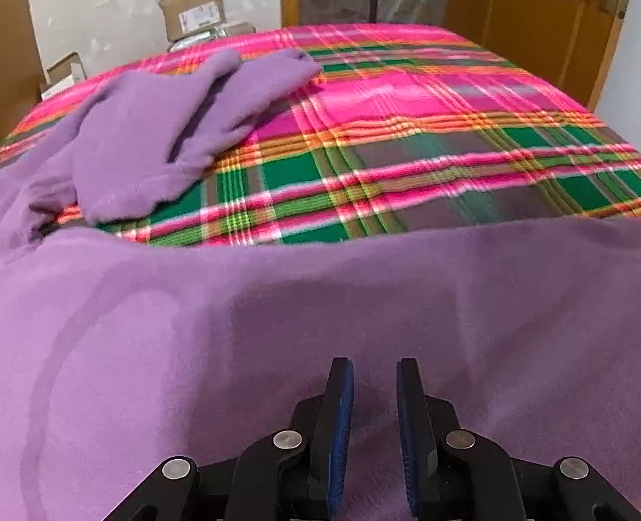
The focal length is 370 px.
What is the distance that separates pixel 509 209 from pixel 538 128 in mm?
144

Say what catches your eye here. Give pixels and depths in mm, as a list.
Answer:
- bed [441,116]: 287 mm

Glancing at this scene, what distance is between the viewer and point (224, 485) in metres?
0.069

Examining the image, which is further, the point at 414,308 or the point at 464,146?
the point at 464,146

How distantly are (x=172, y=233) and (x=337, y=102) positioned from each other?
19.1 centimetres

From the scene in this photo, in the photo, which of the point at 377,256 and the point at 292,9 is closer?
the point at 377,256

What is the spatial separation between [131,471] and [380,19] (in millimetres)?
1855

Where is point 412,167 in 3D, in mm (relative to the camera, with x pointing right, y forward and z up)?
(60, 233, 62)

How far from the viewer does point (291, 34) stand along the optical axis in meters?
0.509

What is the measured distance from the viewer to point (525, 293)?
0.153 metres

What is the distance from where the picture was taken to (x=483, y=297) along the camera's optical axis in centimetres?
15.3

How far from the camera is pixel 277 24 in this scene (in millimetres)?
1123

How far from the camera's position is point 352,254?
6.78 inches

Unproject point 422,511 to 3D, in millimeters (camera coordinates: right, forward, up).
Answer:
(19, 60, -51)

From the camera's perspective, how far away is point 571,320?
5.53 inches

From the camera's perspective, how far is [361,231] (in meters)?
0.196

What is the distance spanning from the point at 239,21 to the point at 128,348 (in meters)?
1.296

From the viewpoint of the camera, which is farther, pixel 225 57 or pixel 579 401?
pixel 225 57
